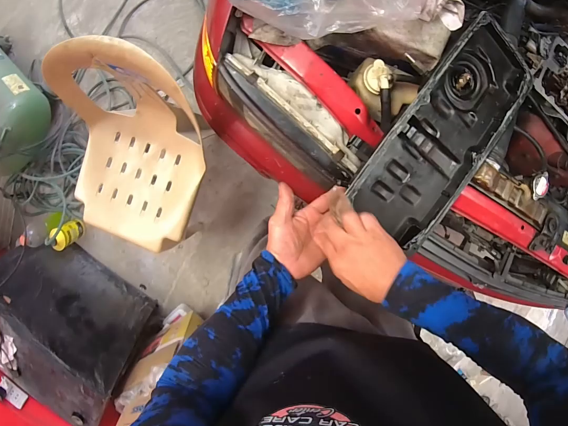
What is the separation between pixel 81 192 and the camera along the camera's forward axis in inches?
32.02

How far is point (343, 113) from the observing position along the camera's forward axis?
482 mm

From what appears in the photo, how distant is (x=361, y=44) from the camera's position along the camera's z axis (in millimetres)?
481

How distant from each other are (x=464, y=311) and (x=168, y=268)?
118.5 cm

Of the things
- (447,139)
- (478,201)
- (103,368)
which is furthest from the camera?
(103,368)

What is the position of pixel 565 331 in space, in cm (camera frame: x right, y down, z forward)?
(201.5, 87.0, 155.7)

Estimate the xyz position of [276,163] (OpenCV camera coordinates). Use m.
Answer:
(-0.016, -0.098, 0.635)

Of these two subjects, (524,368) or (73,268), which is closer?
(524,368)

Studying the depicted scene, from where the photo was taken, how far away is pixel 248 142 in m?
0.645

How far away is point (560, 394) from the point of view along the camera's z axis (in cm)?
19.5

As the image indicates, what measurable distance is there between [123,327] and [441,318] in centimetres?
106.8

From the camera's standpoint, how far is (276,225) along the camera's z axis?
0.450 meters

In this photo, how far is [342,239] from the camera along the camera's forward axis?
0.403 meters

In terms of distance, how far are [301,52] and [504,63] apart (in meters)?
0.348

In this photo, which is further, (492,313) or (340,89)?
(340,89)

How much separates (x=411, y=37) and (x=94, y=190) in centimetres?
85.9

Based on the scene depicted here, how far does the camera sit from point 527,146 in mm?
601

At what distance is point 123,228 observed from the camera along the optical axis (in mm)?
833

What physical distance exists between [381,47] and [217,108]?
1.092 ft

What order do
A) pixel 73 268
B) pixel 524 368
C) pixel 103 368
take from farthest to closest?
pixel 73 268 → pixel 103 368 → pixel 524 368

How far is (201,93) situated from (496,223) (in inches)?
25.46

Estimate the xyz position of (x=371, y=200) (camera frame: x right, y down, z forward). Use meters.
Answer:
(0.133, -0.019, 0.479)
